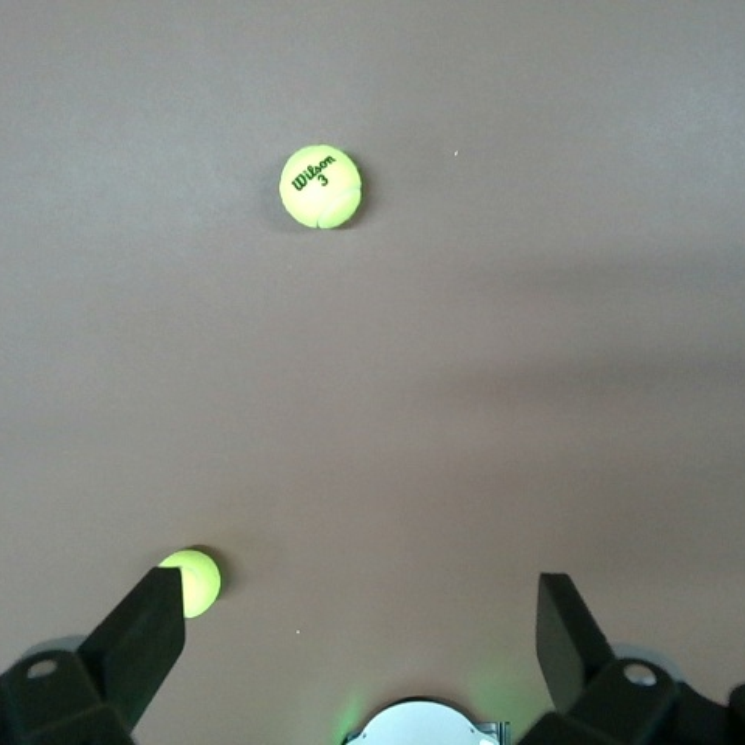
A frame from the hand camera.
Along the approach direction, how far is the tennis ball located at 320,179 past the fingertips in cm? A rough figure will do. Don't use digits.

Thirty-four centimetres.

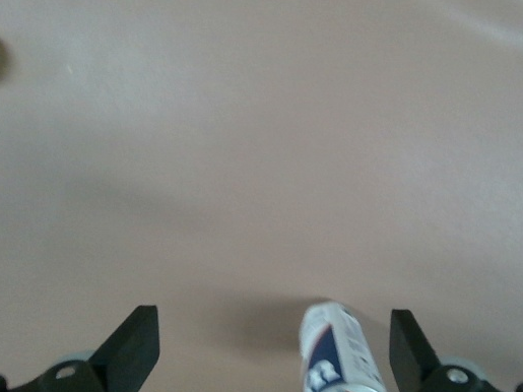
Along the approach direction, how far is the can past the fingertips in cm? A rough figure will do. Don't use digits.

Sixteen centimetres.

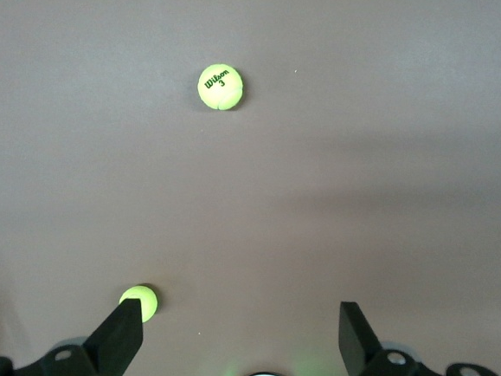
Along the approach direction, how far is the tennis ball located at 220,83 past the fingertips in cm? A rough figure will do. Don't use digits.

Thirty-five centimetres.

